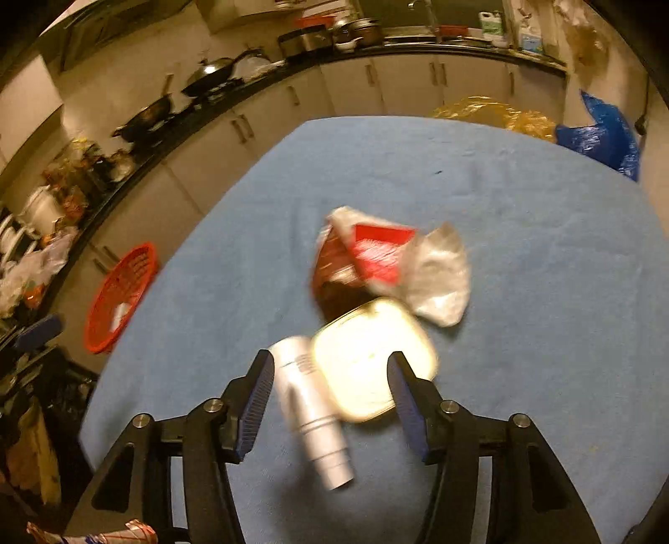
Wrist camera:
> So how far away from us is point (537, 295) in this picture? No need to be exact.
~15 cm
> So how far away from us is point (222, 313) in this picture? No need to be exact.
~23 cm
> So how far away from us is point (323, 145) in this picture? No need to be exact.
~36 cm
> So how far away from us is point (254, 353) in this picture? No need to be exact.
~20 cm
> So how far away from us is point (290, 412) in this picture? No need to be exact.
~14 cm
> So how far away from us is point (220, 451) in this picture? No need to be exact.
~6 cm
> Say how far point (222, 313) is from point (220, 451). No need to be exact.
~18 cm
